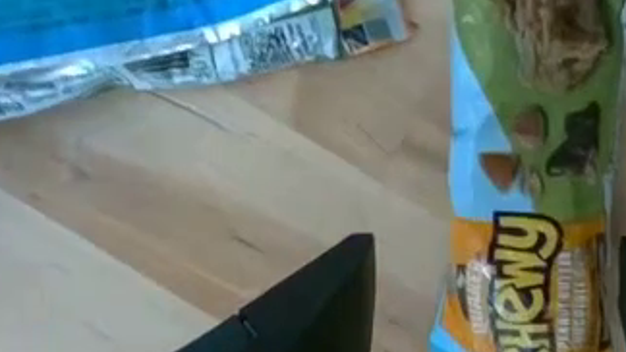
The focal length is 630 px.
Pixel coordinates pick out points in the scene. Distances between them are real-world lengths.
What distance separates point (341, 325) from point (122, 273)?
3.21 inches

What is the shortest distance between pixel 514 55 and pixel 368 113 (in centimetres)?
3.6

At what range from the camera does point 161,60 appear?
13.2 centimetres

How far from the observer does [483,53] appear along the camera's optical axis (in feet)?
0.359

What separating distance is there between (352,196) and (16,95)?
0.223 ft

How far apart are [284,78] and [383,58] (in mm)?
22

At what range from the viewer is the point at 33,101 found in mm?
136

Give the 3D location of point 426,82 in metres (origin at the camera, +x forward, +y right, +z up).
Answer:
(0.130, 0.024, 0.020)

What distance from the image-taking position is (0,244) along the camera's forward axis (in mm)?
157

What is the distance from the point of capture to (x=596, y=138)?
0.110m

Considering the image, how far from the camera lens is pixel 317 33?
12.7cm

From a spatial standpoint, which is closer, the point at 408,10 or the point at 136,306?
the point at 408,10

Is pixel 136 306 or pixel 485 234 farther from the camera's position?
pixel 136 306

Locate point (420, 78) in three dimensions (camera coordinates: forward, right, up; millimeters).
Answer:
(130, 23, 21)

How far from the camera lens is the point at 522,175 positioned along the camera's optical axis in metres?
0.111

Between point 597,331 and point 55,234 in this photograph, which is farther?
point 55,234

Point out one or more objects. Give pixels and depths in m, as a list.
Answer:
- greenish-tan bar [536,89]: 0.109 m
- bright blue bar [89,14]: 0.129 m

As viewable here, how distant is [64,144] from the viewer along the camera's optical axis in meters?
0.151
